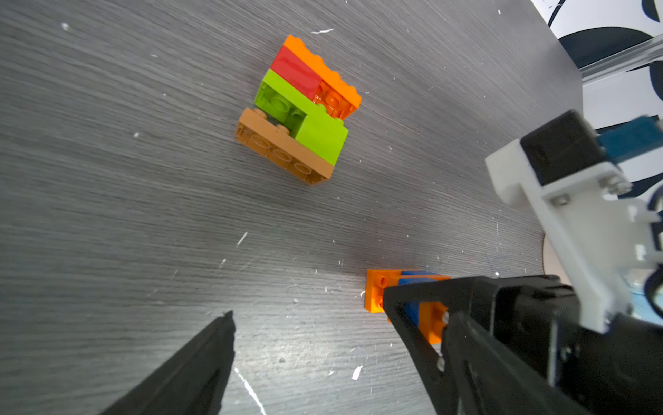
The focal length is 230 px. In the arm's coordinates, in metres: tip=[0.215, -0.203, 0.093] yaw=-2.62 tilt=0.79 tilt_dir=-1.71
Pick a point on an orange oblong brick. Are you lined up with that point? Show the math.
Orange oblong brick: at (266, 137)
Spot straight below the gripper: (276, 291)
Offset right in the picture ≈ -0.019 m
Offset up in the picture ≈ 0.090 m
Picture right, in the arm's axes = (cos(yaw), sin(yaw)) = (cos(-2.62), sin(-2.62)) = (-0.867, -0.498)
Picture up, in the arm's axes = (-sin(yaw), cos(yaw)) = (0.498, -0.867)
Move = offset right × picture right + offset up × picture up = -0.019 × (-0.867, -0.498) + 0.090 × (0.498, -0.867) = (0.061, -0.069) m
Target = tip + move = (0.215, -0.203) + (0.061, -0.069) = (0.276, -0.272) m
Length of the move = √(0.061² + (-0.069)²) = 0.092 m
Lined up (within 0.02 m)? 0.092 ≥ 0.02, so no
